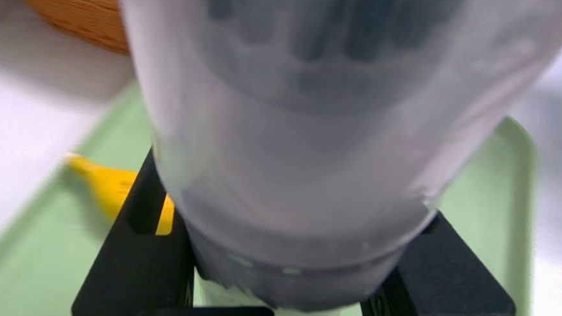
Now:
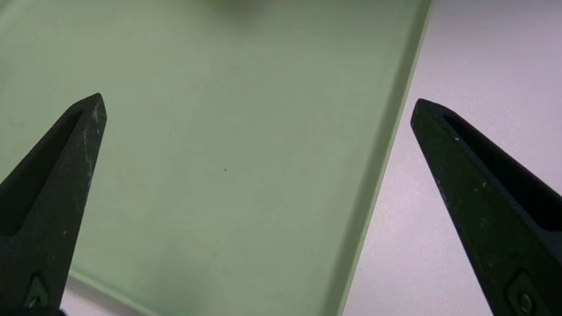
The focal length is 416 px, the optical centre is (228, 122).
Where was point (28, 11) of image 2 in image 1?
[1, 302]
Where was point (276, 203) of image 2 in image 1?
out of view
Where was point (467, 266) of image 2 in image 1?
out of view
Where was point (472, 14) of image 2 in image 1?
out of view
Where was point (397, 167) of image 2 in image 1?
out of view
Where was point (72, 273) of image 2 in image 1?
out of view
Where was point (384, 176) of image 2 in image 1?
out of view
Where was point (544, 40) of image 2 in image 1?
out of view
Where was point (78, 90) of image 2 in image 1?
out of view
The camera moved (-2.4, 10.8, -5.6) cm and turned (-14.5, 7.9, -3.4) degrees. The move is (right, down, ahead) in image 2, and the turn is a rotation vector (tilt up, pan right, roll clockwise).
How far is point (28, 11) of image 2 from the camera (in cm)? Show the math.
Same point in image 1: (1, 302)
Lens distortion: small
Without the rotation = (1, 302) rotated by (14.5, -7.9, 3.4) degrees = (-67, 182)
Shift in y = 182 - 11 = 171 px
Pixels from centre = 182 - 122 = 60 px
Depth = (focal length * move down - pixels from centre * move ahead) / shift = (416 * 10.8 - 60 * (-5.6)) / 171 = (4492.8 - (-336)) / 171 = 4828.8 / 171 = 28.2 cm
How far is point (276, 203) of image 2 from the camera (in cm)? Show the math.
Same point in image 1: out of view, so can't triangulate
Depth ~ 24.3 cm
